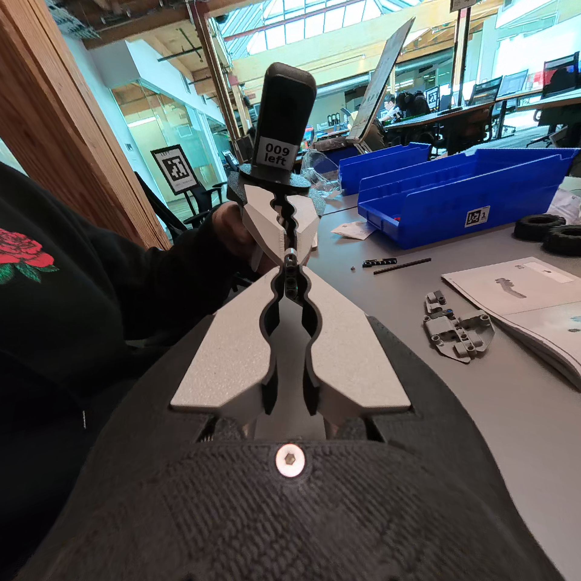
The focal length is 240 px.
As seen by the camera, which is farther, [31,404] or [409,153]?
[409,153]

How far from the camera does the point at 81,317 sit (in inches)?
9.43

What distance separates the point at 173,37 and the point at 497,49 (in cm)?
595.7

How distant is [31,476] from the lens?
0.522 ft

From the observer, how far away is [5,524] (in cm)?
14.0

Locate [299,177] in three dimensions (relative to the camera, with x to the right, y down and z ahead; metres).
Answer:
(0.009, -0.121, 0.261)

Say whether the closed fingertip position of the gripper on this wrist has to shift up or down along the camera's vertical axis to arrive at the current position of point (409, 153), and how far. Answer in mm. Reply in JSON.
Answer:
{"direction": "up", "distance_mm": 440}

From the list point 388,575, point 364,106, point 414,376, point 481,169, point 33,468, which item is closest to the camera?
point 388,575

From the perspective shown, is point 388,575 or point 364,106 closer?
point 388,575

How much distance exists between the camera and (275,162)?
10.15 inches

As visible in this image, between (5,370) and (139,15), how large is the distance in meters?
5.72

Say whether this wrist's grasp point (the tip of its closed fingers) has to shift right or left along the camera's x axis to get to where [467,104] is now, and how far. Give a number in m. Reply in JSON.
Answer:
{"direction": "right", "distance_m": 2.345}

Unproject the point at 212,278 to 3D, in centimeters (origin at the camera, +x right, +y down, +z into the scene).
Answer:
(-10.6, -1.6, 33.3)

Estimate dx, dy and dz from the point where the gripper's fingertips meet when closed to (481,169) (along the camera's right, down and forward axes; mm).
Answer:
(440, -265, 409)

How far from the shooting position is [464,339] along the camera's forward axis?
246 millimetres

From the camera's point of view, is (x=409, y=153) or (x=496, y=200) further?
(x=409, y=153)

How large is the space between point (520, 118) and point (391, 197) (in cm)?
687.6

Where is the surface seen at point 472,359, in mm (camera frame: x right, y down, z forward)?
(177, 67, 237)

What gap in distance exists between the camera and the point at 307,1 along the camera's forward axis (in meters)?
4.57

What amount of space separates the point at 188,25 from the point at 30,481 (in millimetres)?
6414

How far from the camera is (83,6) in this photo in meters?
3.32

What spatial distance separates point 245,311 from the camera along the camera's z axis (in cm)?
9.6

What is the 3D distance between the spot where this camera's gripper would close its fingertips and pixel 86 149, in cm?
73.4

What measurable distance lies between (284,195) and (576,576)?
301 mm

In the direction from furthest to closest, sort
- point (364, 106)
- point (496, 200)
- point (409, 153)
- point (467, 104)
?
point (467, 104) → point (364, 106) → point (409, 153) → point (496, 200)

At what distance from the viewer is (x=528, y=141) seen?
389.1 centimetres

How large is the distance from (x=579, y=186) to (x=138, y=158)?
17.930 feet
